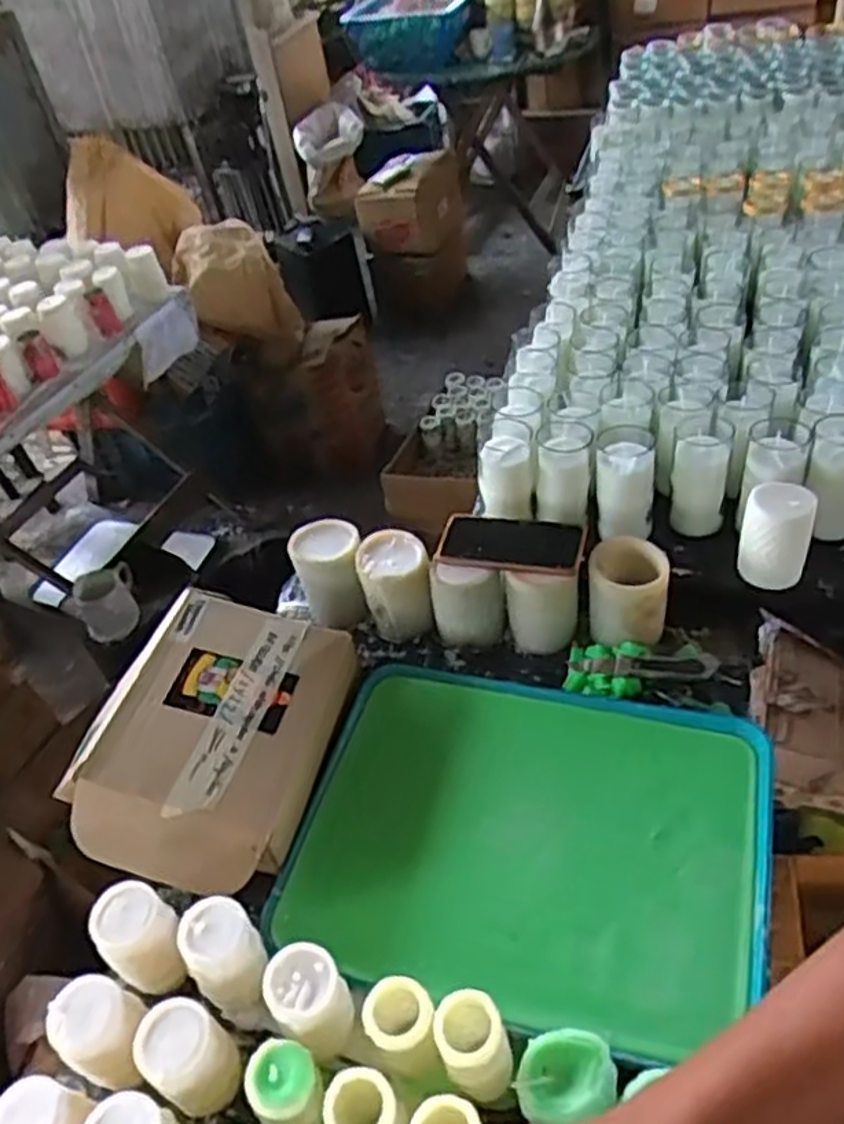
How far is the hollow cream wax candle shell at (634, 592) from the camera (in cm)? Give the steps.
Opposite edges: (629, 537), (629, 643)
Real size ≈ 12.0 cm
Size in the image = 643 - 537 = 106 px
Focal length ≈ 840 px
Distance = focal length · real size / size in the image = 840 · 12.0 / 106 = 95.1 cm
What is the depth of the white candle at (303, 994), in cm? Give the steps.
Opposite edges: (281, 948), (341, 1054)
Real size ≈ 9.9 cm
Size in the image = √((341 - 281)² + (1054 - 948)²) = 122 px
Distance = focal length · real size / size in the image = 840 · 9.9 / 122 = 68.2 cm
